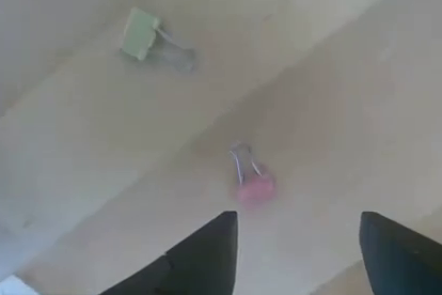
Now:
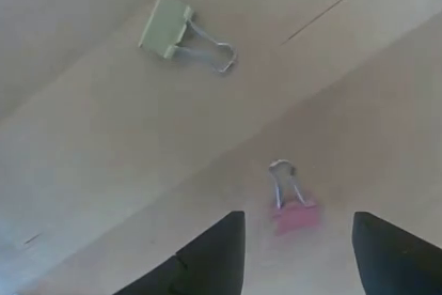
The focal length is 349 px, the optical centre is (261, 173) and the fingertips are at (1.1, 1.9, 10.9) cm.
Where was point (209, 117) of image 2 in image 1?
[178, 108]
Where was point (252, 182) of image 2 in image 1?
[216, 161]
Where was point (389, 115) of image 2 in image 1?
[326, 99]
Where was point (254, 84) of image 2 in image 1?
[214, 79]
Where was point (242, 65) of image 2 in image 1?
[203, 64]
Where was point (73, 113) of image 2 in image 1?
[61, 109]
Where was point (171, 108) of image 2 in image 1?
[146, 102]
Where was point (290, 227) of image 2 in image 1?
[252, 197]
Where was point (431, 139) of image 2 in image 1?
[363, 117]
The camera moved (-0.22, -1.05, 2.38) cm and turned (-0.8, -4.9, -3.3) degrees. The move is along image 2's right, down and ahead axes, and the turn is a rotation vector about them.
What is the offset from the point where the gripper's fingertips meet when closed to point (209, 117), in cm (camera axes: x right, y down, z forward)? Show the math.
Match in image 1: (178, 108)
Lens distortion: small
Corrected for the turn = (178, 108) rotated by (0.8, 4.9, 3.3) degrees = (213, 100)
Shift in y = 100 - 117 = -17 px
Pixels from centre = 100 - 173 = -73 px
Depth = (focal length · move down - pixels from centre · move ahead) / shift = (349 · (-1.05) - (-73) · 2.38) / (-17) = (-366.45 - (-173.74)) / (-17) = -192.71 / (-17) = 11.3 cm
Right of the camera = (x - centre x) · depth / focal length = (209 - 261) · 11.3 / 349 = -1.7 cm
Down from the camera = (y - centre y) · depth / focal length = (117 - 173) · 11.3 / 349 = -1.8 cm
From the fingertips = (right, down, depth) - fingertips = (-1.7, -1.8, 11.3) - (1.1, 1.9, 10.9) = (-2.8, -3.7, 0.4) cm
Between the fingers? no
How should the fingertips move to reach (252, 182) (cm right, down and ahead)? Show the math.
Match in image 1: (216, 161)
Lens distortion: small
Corrected for the turn = (216, 161) rotated by (0.8, 4.9, 3.3) degrees = (247, 155)
Shift in y = 155 - 182 = -27 px
Pixels from centre = 155 - 173 = -18 px
Depth = (focal length · move down - pixels from centre · move ahead) / shift = (349 · (-1.05) - (-18) · 2.38) / (-27) = (-366.45 - (-42.84)) / (-27) = -323.61 / (-27) = 12.0 cm
Right of the camera = (x - centre x) · depth / focal length = (252 - 261) · 12.0 / 349 = -0.3 cm
Down from the camera = (y - centre y) · depth / focal length = (182 - 173) · 12.0 / 349 = 0.3 cm
From the fingertips = (right, down, depth) - fingertips = (-0.3, 0.3, 12.0) - (1.1, 1.9, 10.9) = (-1.4, -1.6, 1.1) cm
Between the fingers? no
